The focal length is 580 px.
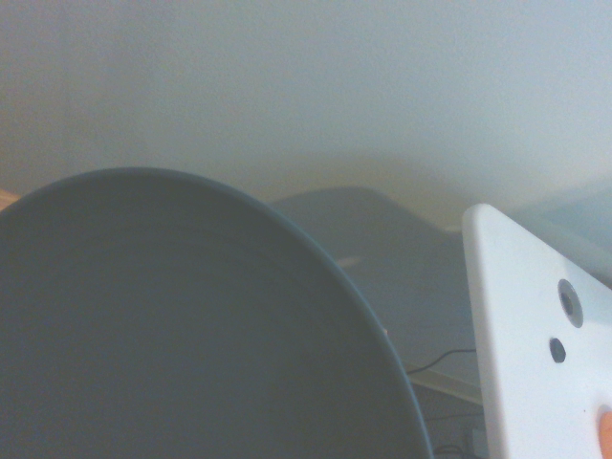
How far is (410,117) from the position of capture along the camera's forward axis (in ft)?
2.204

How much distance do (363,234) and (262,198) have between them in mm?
185

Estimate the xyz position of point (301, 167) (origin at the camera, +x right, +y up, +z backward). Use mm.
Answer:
(-2, 90, -756)

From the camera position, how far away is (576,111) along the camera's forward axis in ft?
2.179

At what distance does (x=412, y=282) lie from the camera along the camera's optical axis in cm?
106.0

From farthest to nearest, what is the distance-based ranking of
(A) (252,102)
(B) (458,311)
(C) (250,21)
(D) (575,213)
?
(B) (458,311) > (D) (575,213) > (A) (252,102) > (C) (250,21)

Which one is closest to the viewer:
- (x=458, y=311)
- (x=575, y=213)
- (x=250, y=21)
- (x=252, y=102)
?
(x=250, y=21)

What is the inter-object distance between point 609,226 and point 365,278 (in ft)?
1.303

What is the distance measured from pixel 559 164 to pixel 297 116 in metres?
0.348

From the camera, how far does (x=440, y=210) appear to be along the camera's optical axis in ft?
2.779

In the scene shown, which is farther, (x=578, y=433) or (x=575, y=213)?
(x=575, y=213)

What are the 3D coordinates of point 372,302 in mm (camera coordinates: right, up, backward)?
(136, -131, -1140)

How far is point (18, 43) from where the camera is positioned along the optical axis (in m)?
0.581

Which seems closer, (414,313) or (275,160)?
(275,160)

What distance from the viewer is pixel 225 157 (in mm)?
738

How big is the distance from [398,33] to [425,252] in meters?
0.465

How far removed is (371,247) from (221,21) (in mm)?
487

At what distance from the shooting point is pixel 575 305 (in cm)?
77.8

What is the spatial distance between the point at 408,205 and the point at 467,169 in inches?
4.19

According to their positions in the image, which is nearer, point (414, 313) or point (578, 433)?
point (578, 433)

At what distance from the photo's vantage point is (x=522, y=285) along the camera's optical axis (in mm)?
687

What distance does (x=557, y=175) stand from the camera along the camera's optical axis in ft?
2.528

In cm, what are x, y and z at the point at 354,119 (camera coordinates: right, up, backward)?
(5.9, 13.7, -67.5)
